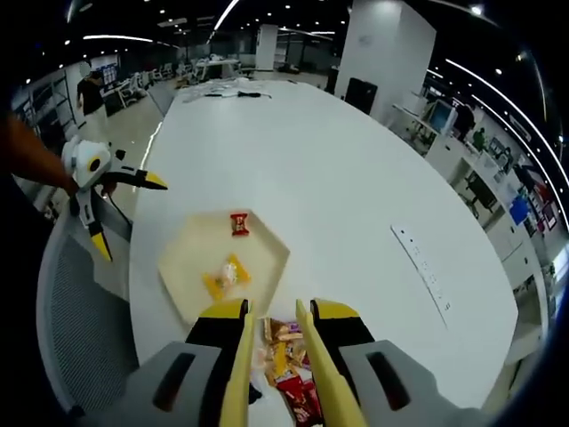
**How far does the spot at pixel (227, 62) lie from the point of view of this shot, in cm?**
Around 364.4 cm.

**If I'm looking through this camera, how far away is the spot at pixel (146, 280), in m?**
Around 0.260 m.

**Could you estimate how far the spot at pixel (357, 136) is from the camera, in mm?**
Around 720 mm.

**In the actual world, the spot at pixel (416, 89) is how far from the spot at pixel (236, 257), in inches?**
Around 134.0 in.

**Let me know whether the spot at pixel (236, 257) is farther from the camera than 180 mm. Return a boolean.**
True

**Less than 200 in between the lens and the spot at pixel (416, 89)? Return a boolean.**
True

